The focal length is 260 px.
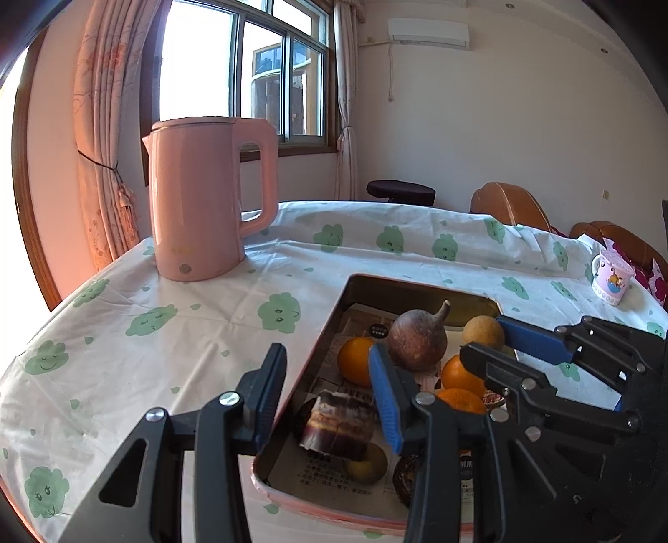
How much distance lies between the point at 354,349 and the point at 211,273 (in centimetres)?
23.2

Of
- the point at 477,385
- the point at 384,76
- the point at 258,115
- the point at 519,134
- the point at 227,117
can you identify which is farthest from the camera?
the point at 384,76

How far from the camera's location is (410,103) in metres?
1.893

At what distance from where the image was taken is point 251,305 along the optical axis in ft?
0.881

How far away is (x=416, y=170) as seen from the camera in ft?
7.193

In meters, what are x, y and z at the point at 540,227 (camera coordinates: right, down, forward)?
(1.127, -0.306, 0.970)

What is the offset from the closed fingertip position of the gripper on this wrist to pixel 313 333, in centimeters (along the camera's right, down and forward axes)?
(-1.3, 1.0, 10.7)

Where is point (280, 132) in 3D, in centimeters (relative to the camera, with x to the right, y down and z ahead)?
(-33.4, -110.0, 157.8)

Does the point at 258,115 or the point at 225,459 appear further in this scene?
the point at 258,115

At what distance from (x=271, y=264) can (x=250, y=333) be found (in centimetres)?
14.0

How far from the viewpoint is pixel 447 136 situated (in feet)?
6.261

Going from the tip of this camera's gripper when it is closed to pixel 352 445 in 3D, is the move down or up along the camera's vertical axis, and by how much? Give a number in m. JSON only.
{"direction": "down", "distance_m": 0.037}

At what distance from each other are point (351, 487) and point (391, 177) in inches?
101.85

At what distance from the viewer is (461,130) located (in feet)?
5.968

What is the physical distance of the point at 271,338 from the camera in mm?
226

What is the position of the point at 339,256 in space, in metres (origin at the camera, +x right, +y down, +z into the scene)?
(0.017, -0.041, 0.358)

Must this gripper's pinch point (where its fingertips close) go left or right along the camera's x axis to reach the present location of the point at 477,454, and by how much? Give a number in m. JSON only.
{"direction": "right", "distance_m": 0.048}

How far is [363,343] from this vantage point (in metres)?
0.179

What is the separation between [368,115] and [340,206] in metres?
2.327

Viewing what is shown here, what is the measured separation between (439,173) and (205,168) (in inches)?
94.98

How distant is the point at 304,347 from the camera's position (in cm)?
22.1

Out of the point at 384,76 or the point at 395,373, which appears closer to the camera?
the point at 395,373

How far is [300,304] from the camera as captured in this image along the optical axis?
0.273 m

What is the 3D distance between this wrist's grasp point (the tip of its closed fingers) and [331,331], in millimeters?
74

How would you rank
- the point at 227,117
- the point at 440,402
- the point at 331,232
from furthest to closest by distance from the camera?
1. the point at 331,232
2. the point at 227,117
3. the point at 440,402

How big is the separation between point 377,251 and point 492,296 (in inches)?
7.12

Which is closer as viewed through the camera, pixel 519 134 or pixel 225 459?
pixel 225 459
